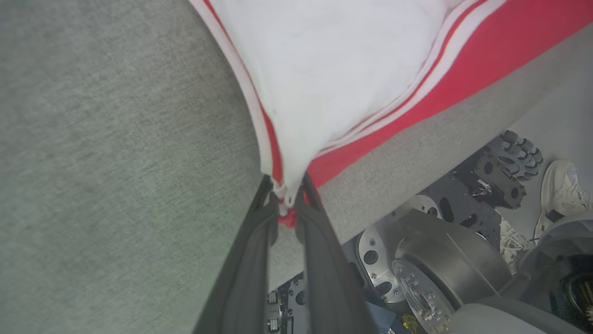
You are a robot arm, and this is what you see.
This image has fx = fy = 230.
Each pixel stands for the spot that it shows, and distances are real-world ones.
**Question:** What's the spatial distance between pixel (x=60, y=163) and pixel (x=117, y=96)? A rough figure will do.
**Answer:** 4 cm

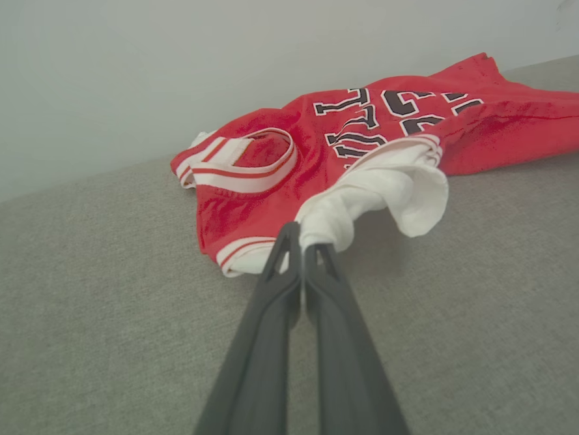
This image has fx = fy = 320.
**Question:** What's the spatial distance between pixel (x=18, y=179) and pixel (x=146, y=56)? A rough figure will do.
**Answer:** 29 cm

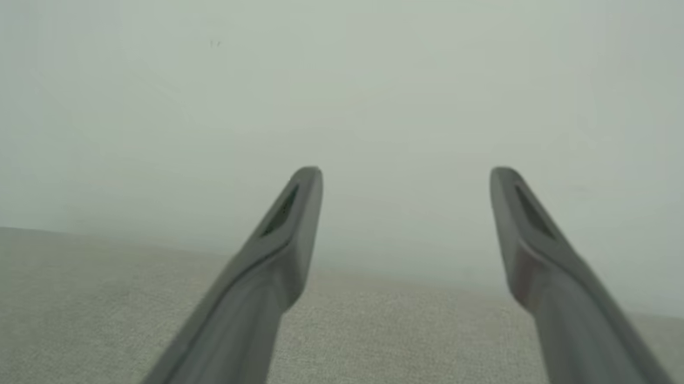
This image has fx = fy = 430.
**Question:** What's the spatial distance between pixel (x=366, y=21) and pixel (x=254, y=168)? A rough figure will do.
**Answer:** 31 cm

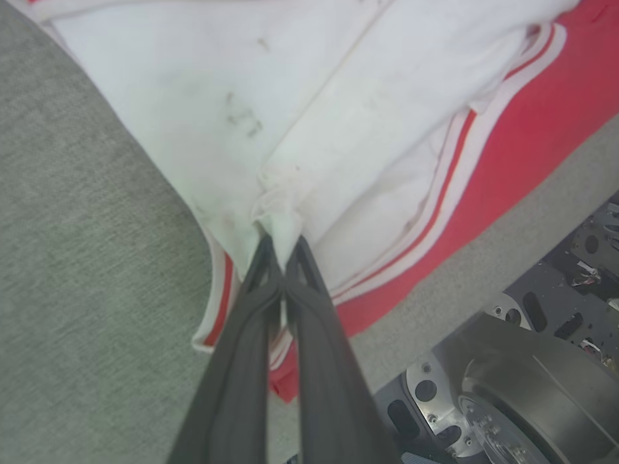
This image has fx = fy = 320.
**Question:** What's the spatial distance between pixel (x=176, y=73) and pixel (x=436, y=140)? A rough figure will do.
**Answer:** 10 cm

